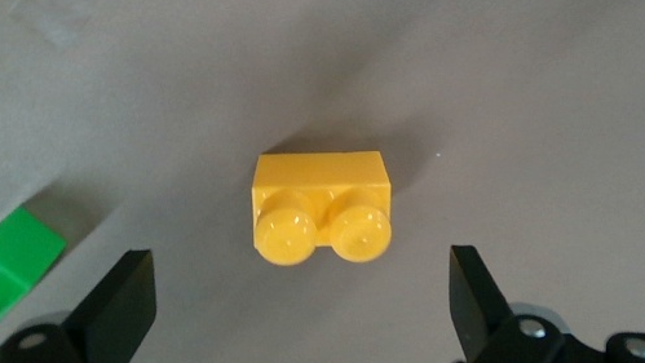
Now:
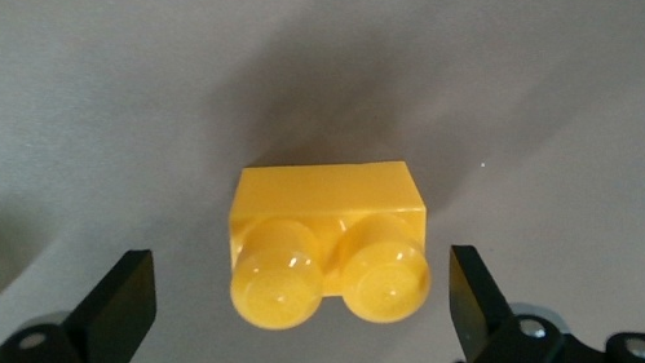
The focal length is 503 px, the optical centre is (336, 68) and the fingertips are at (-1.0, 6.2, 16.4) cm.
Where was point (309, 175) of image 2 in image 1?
[308, 160]
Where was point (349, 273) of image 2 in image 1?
[335, 227]
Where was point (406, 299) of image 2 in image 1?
[374, 245]
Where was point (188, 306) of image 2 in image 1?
[216, 258]
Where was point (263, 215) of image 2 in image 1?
[274, 188]
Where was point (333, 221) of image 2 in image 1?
[324, 192]
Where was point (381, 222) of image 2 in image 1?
[359, 194]
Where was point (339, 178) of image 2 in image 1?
[329, 163]
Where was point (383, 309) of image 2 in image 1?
[358, 252]
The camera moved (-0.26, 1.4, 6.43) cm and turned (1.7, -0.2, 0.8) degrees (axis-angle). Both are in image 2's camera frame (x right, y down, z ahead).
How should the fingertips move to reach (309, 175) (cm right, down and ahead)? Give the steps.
In image 1: (308, 160)
Lens distortion: small
With the camera's turn undone = (308, 160) rotated by (-1.7, 0.2, -0.8) degrees = (311, 176)
Parallax in x = 311 − 309 = 2 px, too small to triangulate
Depth ≈ 18.3 cm
Right of the camera = (x − centre x) × depth / focal length = (309 − 336) × 18.3 / 503 = -1.0 cm
Down from the camera = (y − centre y) × depth / focal length = (175 − 68) × 18.3 / 503 = 3.9 cm
From the fingertips = (right, down, depth) − fingertips = (-1.0, 3.9, 18.3) − (-1.0, 6.2, 16.4) = (0.0, -2.3, 1.9) cm
Is that point where the fingertips would close? no
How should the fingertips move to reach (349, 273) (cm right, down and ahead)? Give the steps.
In image 1: (335, 227)
Lens distortion: small
With the camera's turn undone = (335, 227) rotated by (-1.7, 0.2, -0.8) degrees = (339, 244)
Parallax in y = 244 − 273 = -29 px
Pixels from centre = 244 − 68 = 176 px
Depth = (focal length × move down − pixels from centre × move ahead) / parallax = (503 × 1.4 − 176 × 6.43) / (-29) = (704.2 − 1131.68) / (-29) = -427.48 / (-29) = 14.7 cm
Right of the camera = (x − centre x) × depth / focal length = (349 − 336) × 14.7 / 503 = 0.4 cm
Down from the camera = (y − centre y) × depth / focal length = (273 − 68) × 14.7 / 503 = 6.0 cm
From the fingertips = (right, down, depth) − fingertips = (0.4, 6.0, 14.7) − (-1.0, 6.2, 16.4) = (1.4, -0.2, -1.7) cm
Is that point where the fingertips would close? yes
